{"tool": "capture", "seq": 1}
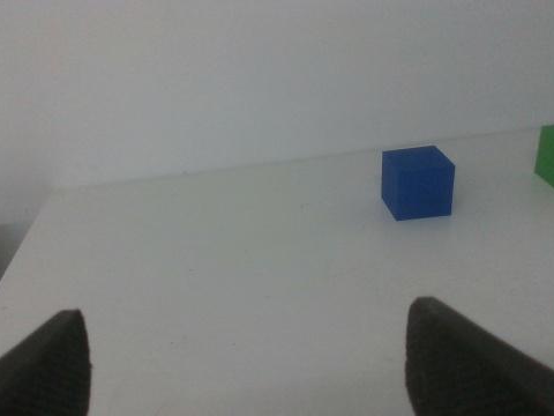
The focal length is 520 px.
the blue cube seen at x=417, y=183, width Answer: 2.6 inches
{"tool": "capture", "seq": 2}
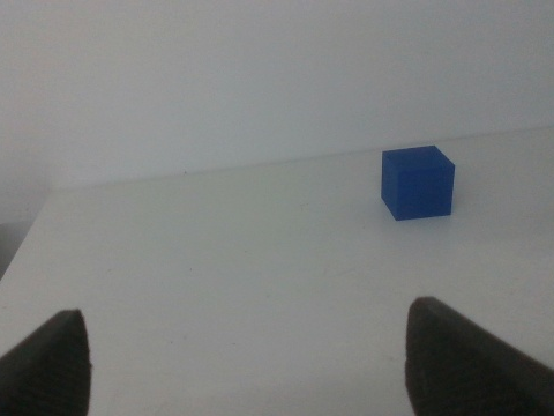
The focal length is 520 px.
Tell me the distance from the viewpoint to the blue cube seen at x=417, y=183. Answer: 18.8 inches
